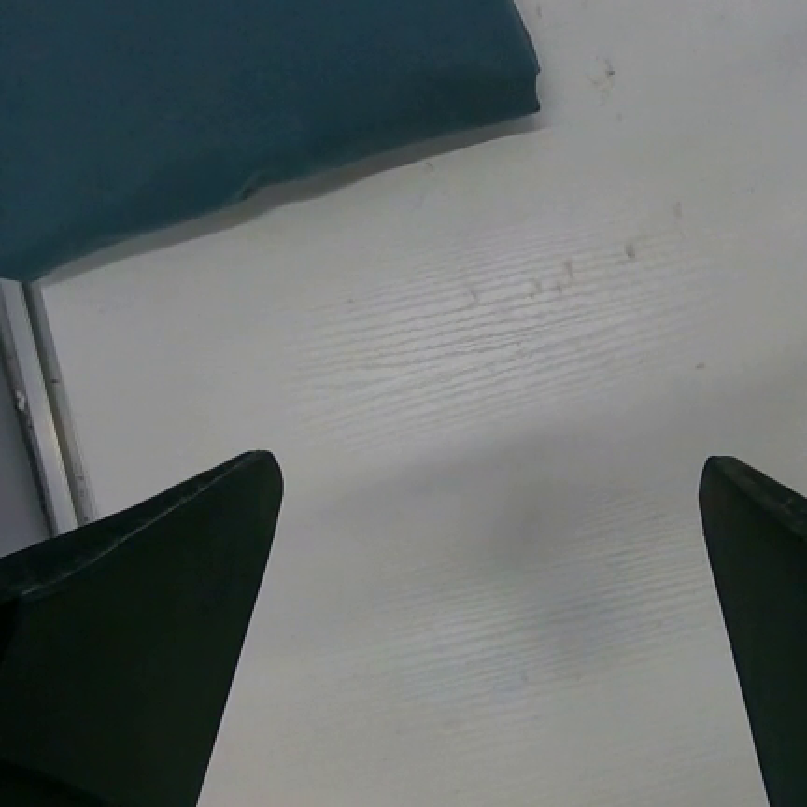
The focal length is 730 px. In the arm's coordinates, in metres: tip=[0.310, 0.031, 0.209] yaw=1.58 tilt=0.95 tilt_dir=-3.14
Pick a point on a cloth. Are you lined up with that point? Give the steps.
Cloth: at (135, 75)
Going straight down, the gripper lands at: (502, 448)
Error right in the picture ≈ -0.150 m
Error up in the picture ≈ 0.152 m
Picture right, in the arm's axes = (cos(yaw), sin(yaw)) = (cos(1.58), sin(1.58)) = (-0.009, 1.000)
Picture up, in the arm's axes = (-sin(yaw), cos(yaw)) = (-1.000, -0.009)
Move = error right × picture right + error up × picture up = -0.150 × (-0.009, 1.000) + 0.152 × (-1.000, -0.009) = (-0.151, -0.151) m
Goal = tip + move = (0.310, 0.031) + (-0.151, -0.151) = (0.159, -0.120) m
Length of the move = √((-0.151)² + (-0.151)²) = 0.214 m
Lined up (within 0.02 m)? 0.214 ≥ 0.02, so no
